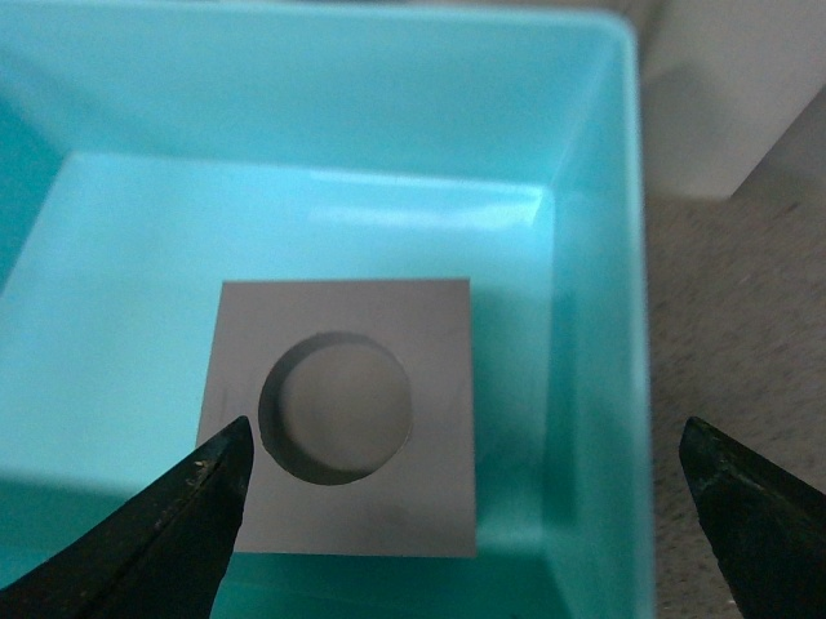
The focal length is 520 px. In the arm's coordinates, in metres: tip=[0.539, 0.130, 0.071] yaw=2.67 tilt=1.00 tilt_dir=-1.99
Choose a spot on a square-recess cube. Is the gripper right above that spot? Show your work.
Square-recess cube: at (349, 377)
Where the gripper would land: (456, 482)
Error right in the picture ~ -0.037 m
Error up in the picture ~ 0.036 m
Picture right, in the arm's axes = (cos(yaw), sin(yaw)) = (cos(2.67), sin(2.67)) = (-0.891, 0.454)
Picture up, in the arm's axes = (-sin(yaw), cos(yaw)) = (-0.454, -0.891)
Move = error right * picture right + error up * picture up = -0.037 * (-0.891, 0.454) + 0.036 * (-0.454, -0.891) = (0.017, -0.049) m
Target = tip + move = (0.539, 0.130) + (0.017, -0.049) = (0.556, 0.081) m
Length of the move = sqrt(0.017**2 + (-0.049)**2) = 0.052 m
Lined up (within 0.02 m)? 0.052 >= 0.02, so no
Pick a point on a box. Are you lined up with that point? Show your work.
Box: at (194, 145)
Where the gripper would land: (456, 482)
Error right in the picture ~ -0.144 m
Error up in the picture ~ 0.192 m
Picture right, in the arm's axes = (cos(yaw), sin(yaw)) = (cos(2.67), sin(2.67)) = (-0.891, 0.454)
Picture up, in the arm's axes = (-sin(yaw), cos(yaw)) = (-0.454, -0.891)
Move = error right * picture right + error up * picture up = -0.144 * (-0.891, 0.454) + 0.192 * (-0.454, -0.891) = (0.041, -0.236) m
Target = tip + move = (0.539, 0.130) + (0.041, -0.236) = (0.580, -0.106) m
Length of the move = sqrt(0.041**2 + (-0.236)**2) = 0.240 m
Lined up (within 0.02 m)? 0.240 >= 0.02, so no
